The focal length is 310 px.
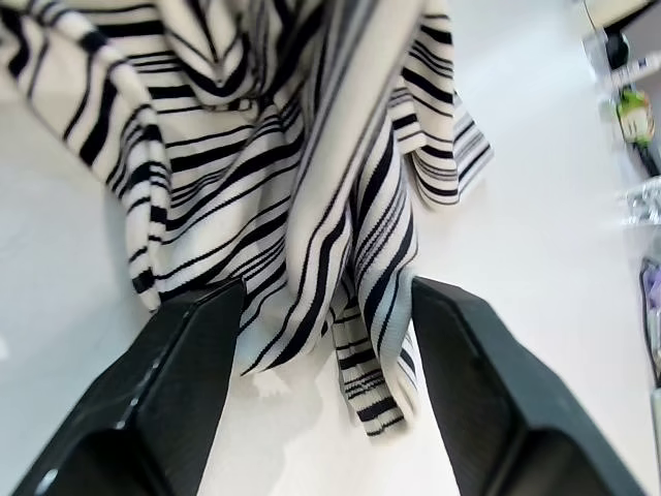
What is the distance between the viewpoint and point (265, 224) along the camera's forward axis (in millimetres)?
99

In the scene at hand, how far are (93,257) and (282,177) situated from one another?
0.186ft

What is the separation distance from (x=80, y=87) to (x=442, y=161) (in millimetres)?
144

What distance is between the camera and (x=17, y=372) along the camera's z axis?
0.229ft

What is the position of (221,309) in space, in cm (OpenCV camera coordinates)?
(-2.7, 1.1, 7.9)

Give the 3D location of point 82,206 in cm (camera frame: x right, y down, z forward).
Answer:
(-6.4, -1.6, 8.1)

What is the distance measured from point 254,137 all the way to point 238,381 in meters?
0.076

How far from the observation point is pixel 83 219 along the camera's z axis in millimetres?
81

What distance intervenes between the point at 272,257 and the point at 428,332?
0.167 ft

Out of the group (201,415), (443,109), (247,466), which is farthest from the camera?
(443,109)

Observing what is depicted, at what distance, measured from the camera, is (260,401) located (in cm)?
9.7

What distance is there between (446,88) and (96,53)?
4.90 inches

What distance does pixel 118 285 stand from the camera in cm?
8.2

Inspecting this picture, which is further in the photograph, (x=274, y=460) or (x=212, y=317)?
(x=274, y=460)

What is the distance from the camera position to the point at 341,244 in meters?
0.091

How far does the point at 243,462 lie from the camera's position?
9.3 centimetres

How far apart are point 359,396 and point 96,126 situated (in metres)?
0.110

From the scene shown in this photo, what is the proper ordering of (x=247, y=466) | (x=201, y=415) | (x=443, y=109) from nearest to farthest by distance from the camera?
(x=201, y=415) < (x=247, y=466) < (x=443, y=109)

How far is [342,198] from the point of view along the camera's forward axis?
85 mm

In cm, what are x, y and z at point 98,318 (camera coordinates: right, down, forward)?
(-5.9, 1.3, 8.0)

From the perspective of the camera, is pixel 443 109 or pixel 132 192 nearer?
pixel 132 192

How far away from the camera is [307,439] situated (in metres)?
0.103

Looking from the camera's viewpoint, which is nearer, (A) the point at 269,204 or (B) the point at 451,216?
(A) the point at 269,204
